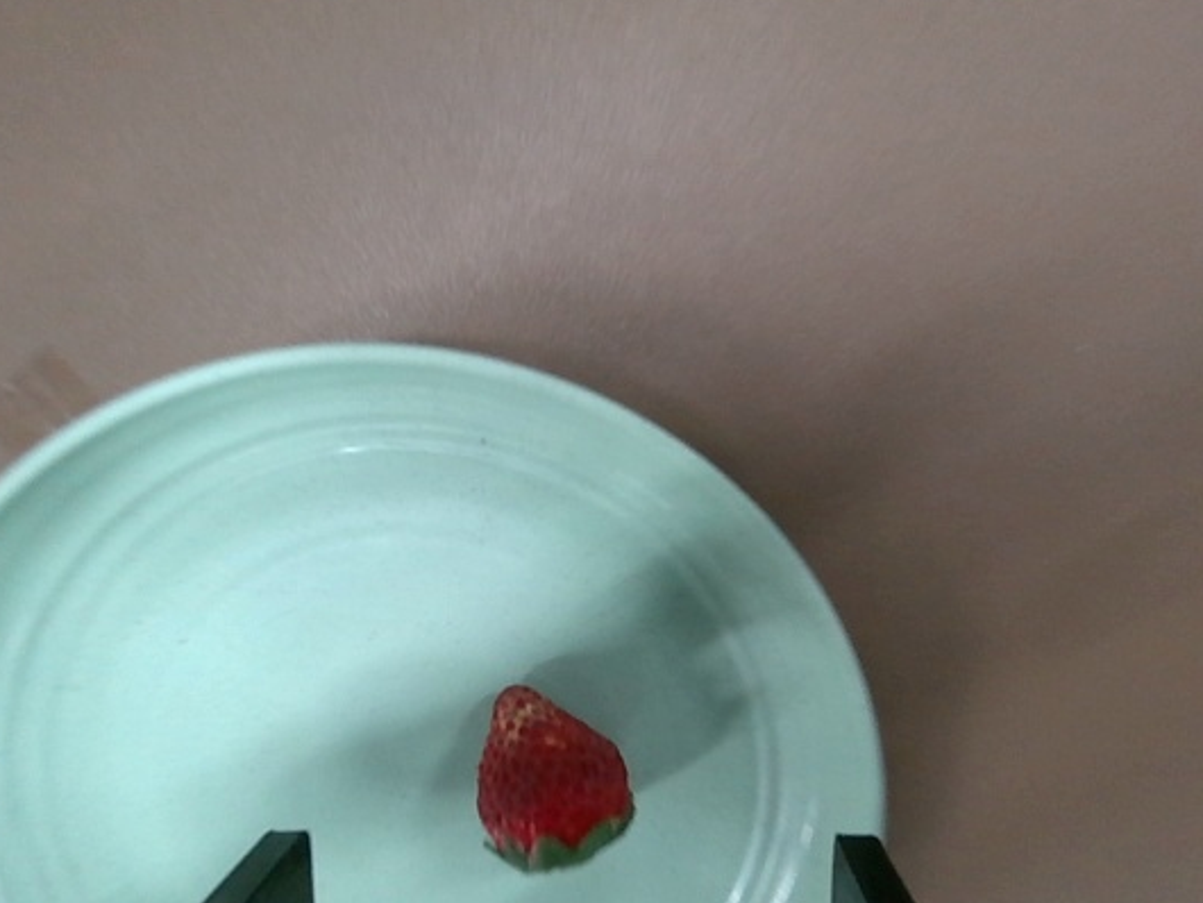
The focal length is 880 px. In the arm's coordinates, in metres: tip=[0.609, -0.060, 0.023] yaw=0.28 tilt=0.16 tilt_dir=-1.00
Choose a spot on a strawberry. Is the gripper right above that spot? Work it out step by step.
Strawberry: at (557, 799)
Going straight down, the gripper lands at: (576, 846)
Gap right in the picture ≈ -0.004 m
Gap up in the picture ≈ 0.008 m
Picture right, in the arm's axes = (cos(yaw), sin(yaw)) = (cos(0.28), sin(0.28)) = (0.961, 0.276)
Picture up, in the arm's axes = (-sin(yaw), cos(yaw)) = (-0.276, 0.961)
Move = gap right * picture right + gap up * picture up = -0.004 * (0.961, 0.276) + 0.008 * (-0.276, 0.961) = (-0.006, 0.007) m
Target = tip + move = (0.609, -0.060) + (-0.006, 0.007) = (0.603, -0.053) m
Length of the move = sqrt((-0.006)^2 + 0.007^2) = 0.009 m
Lined up (within 0.02 m)? 0.009 < 0.02, so yes
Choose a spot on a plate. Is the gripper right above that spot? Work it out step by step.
Plate: at (244, 606)
Going straight down, the gripper lands at: (576, 846)
Gap right in the picture ≈ -0.068 m
Gap up in the picture ≈ 0.040 m
Picture right, in the arm's axes = (cos(yaw), sin(yaw)) = (cos(0.28), sin(0.28)) = (0.961, 0.276)
Picture up, in the arm's axes = (-sin(yaw), cos(yaw)) = (-0.276, 0.961)
Move = gap right * picture right + gap up * picture up = -0.068 * (0.961, 0.276) + 0.040 * (-0.276, 0.961) = (-0.076, 0.020) m
Target = tip + move = (0.609, -0.060) + (-0.076, 0.020) = (0.533, -0.040) m
Length of the move = sqrt((-0.076)^2 + 0.020^2) = 0.079 m
Lined up (within 0.02 m)? 0.079 >= 0.02, so no
